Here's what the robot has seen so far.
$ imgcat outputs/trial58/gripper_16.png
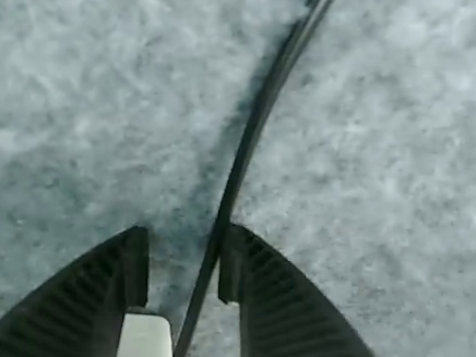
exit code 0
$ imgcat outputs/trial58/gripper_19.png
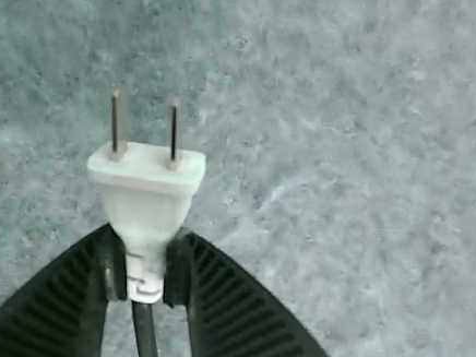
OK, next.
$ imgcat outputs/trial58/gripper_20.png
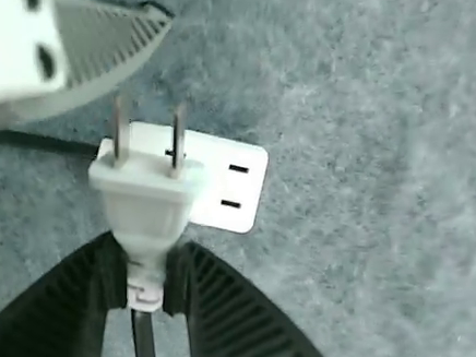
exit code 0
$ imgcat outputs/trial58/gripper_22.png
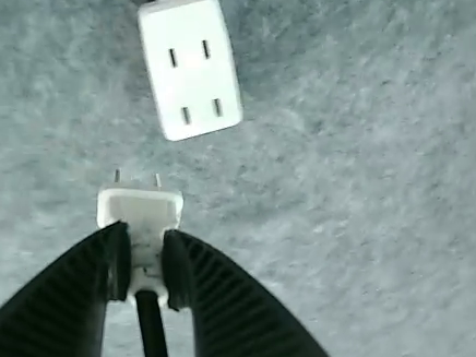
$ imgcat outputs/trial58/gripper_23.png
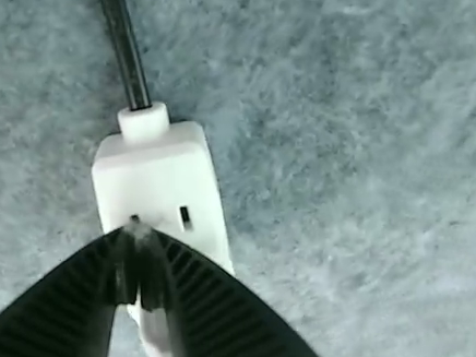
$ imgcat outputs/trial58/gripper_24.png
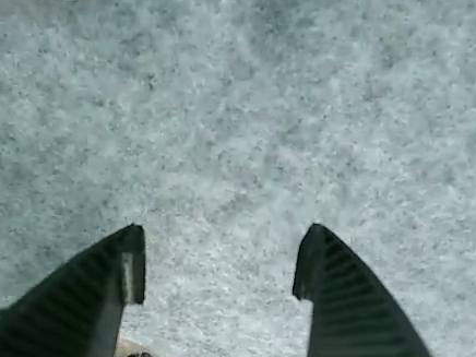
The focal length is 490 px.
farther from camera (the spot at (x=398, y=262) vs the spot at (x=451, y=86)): spot at (x=398, y=262)
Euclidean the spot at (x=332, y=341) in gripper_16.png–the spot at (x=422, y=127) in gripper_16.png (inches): 2.6
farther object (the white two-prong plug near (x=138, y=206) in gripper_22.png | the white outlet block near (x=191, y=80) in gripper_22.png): white outlet block
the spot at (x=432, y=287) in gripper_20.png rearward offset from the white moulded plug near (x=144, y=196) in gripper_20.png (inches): 3.8
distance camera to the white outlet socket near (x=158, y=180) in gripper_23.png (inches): 4.8
